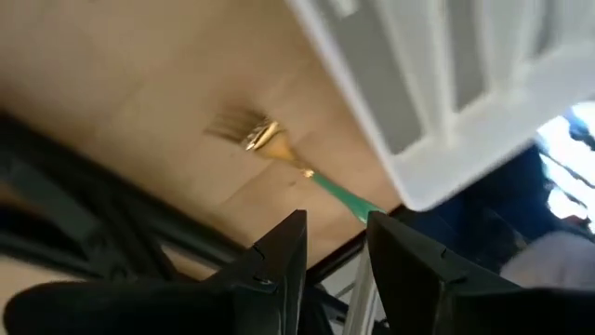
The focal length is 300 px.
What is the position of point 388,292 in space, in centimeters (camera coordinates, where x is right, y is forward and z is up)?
(2.4, 8.3, -3.4)

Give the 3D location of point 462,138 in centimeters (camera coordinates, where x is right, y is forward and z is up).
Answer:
(13.0, 24.0, 2.6)

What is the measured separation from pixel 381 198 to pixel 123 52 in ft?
0.741

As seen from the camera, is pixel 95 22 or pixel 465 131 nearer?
pixel 95 22

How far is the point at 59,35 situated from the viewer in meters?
0.137

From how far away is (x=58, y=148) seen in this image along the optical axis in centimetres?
16.1

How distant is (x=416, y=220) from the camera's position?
31.4 cm

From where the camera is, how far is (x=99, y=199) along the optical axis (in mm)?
165

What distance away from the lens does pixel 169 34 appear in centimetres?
14.9

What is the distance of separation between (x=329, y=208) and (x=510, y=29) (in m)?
0.183

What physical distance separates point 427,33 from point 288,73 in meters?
0.087

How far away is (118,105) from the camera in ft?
0.534

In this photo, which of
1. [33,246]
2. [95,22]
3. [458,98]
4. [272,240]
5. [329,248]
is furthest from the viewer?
[329,248]

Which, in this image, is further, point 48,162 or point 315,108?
point 315,108

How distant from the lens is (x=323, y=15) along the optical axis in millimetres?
159

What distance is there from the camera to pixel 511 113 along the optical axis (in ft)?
0.758

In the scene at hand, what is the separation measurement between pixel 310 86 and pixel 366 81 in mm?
36

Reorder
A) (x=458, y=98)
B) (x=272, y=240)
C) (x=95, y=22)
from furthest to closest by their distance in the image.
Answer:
(x=458, y=98), (x=95, y=22), (x=272, y=240)

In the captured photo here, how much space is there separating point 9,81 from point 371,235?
0.587ft

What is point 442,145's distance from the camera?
0.777 feet

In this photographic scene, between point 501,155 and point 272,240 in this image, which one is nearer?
point 272,240

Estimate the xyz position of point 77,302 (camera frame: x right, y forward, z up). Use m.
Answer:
(-0.026, 0.035, -0.016)

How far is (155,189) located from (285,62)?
0.120 metres
